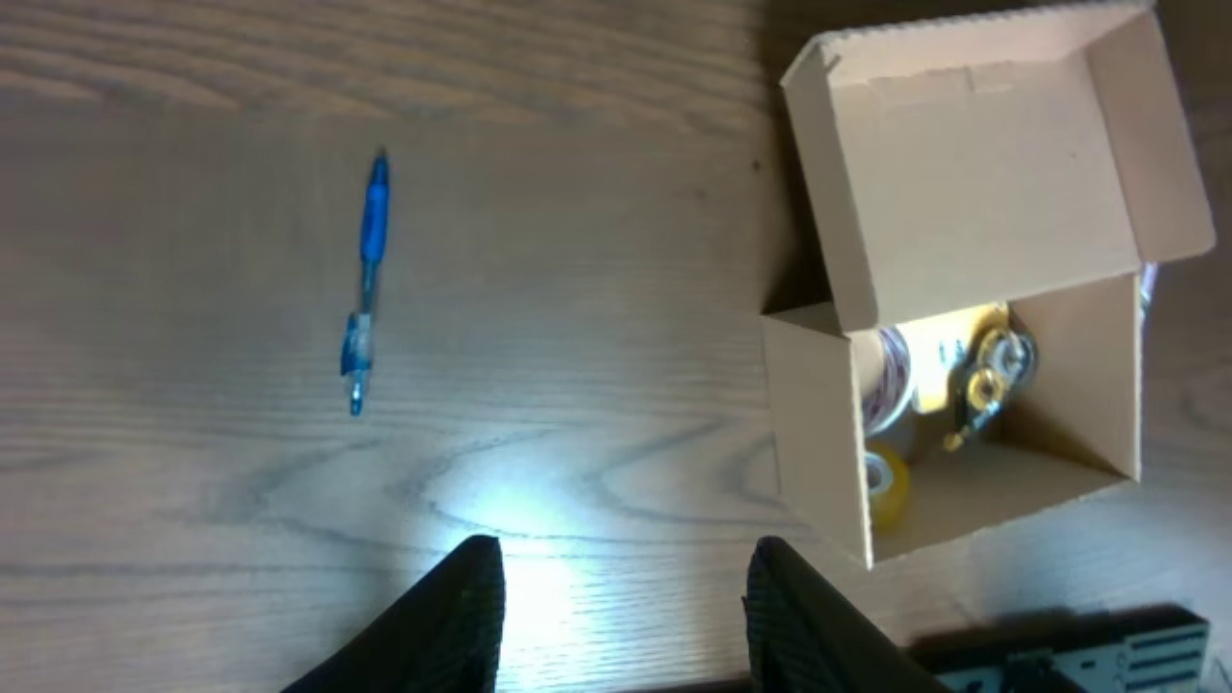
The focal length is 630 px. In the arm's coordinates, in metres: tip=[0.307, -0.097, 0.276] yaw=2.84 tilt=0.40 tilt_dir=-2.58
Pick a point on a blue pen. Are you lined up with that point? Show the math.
Blue pen: at (357, 345)
Going straight down, the gripper lands at: (489, 328)
Gap right in the image ≈ -0.073 m
Gap up in the image ≈ -0.007 m
Image right, in the arm's axes = (cos(yaw), sin(yaw)) = (cos(2.84), sin(2.84)) = (-0.955, 0.297)
Image up, in the arm's axes = (-sin(yaw), cos(yaw)) = (-0.297, -0.955)
Move = gap right × image right + gap up × image up = -0.073 × (-0.955, 0.297) + (-0.007) × (-0.297, -0.955) = (0.072, -0.015) m
Target = tip + move = (0.307, -0.097) + (0.072, -0.015) = (0.379, -0.112) m
Length of the move = √(0.072² + (-0.015)²) = 0.074 m
Lined up (within 0.02 m)? 0.074 ≥ 0.02, so no
